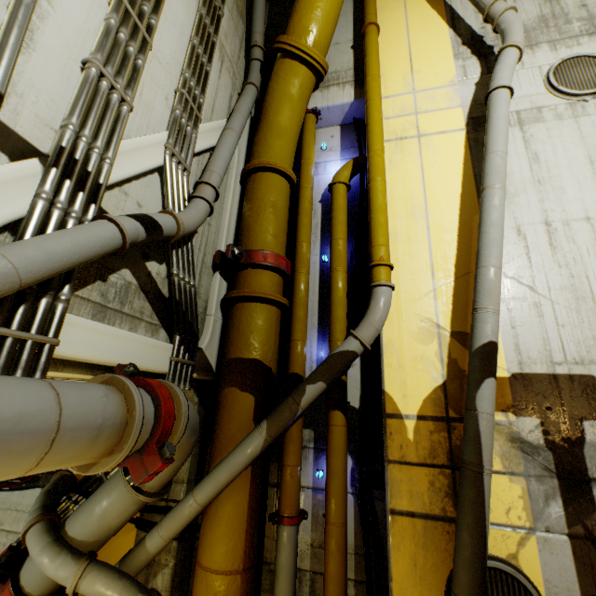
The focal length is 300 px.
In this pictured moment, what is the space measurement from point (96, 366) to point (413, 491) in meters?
3.33

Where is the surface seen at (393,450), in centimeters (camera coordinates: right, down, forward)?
(106, 168, 330)

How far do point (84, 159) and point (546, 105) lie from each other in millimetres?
5773

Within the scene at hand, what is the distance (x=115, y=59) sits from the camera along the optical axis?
2.55m

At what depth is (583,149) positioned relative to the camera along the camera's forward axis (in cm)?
391

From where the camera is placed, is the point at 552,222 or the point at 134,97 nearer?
the point at 134,97

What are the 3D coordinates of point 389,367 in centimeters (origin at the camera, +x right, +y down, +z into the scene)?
(110, 84, 359)

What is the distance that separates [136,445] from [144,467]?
17 centimetres

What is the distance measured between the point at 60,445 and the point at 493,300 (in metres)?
3.69

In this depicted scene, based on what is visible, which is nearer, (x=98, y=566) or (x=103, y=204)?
(x=103, y=204)

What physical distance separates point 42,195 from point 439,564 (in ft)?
15.0

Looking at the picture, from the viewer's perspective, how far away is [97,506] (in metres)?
3.12

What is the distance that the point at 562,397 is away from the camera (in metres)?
3.10

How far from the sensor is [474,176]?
4.14m

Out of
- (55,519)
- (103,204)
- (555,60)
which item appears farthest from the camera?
(555,60)

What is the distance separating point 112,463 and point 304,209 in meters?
3.92

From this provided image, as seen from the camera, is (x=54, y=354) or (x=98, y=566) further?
(x=98, y=566)

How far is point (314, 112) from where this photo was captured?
17.5 ft

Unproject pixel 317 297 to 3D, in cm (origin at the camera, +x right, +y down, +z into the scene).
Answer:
(29, -1, 459)

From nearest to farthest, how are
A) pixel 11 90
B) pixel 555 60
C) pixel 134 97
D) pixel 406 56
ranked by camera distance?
pixel 11 90 < pixel 134 97 < pixel 555 60 < pixel 406 56

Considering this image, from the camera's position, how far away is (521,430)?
3.08m

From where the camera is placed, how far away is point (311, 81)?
5027mm

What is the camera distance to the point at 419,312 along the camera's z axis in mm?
3719
